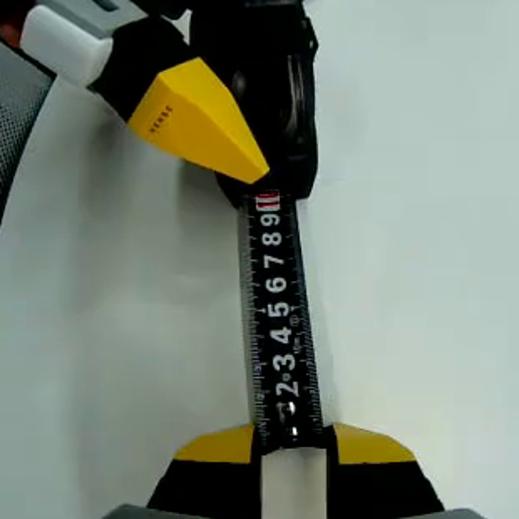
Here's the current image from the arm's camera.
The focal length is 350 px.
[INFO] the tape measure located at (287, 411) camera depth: 11.6 centimetres
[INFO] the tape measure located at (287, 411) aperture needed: 2.4 centimetres
